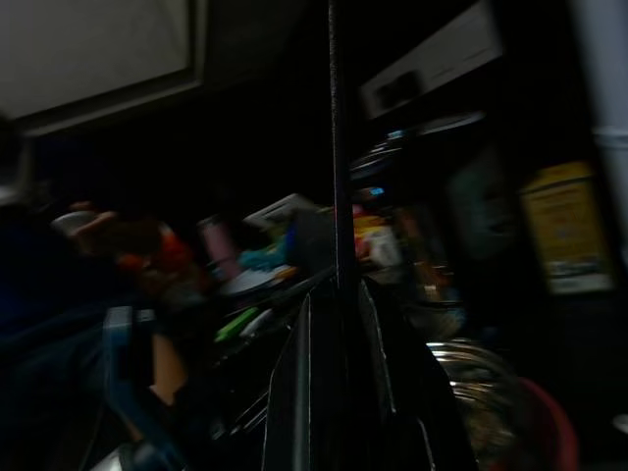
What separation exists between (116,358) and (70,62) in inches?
33.33

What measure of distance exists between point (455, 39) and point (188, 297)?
82.4cm

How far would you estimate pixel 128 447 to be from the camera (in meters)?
0.25

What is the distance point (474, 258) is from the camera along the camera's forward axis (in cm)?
45.2

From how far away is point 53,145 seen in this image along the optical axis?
888mm

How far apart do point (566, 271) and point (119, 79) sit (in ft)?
3.12

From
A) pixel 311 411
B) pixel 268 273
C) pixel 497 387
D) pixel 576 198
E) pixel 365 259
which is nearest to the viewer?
pixel 311 411

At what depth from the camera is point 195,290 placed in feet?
3.42

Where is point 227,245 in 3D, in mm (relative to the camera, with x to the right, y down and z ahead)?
(-239, 33, 1083)

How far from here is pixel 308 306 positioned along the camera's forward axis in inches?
3.46

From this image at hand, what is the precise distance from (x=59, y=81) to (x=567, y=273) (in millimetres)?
1025

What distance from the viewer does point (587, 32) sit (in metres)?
0.24

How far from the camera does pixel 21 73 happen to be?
0.83 metres

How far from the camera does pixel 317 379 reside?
0.07 m

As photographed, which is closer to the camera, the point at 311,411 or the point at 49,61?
the point at 311,411

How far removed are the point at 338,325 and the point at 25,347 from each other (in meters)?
1.02

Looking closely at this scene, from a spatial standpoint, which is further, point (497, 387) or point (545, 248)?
point (545, 248)

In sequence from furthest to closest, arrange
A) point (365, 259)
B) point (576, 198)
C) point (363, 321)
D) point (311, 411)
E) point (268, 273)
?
1. point (268, 273)
2. point (365, 259)
3. point (576, 198)
4. point (363, 321)
5. point (311, 411)

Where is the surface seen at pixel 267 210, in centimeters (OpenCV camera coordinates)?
(-12.2, -6.0, 102.6)

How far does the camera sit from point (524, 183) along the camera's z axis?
1.519ft

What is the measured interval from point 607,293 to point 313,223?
538 mm

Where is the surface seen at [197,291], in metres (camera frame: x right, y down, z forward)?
(-0.308, 0.153, 1.044)

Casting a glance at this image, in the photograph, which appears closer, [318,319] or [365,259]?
[318,319]
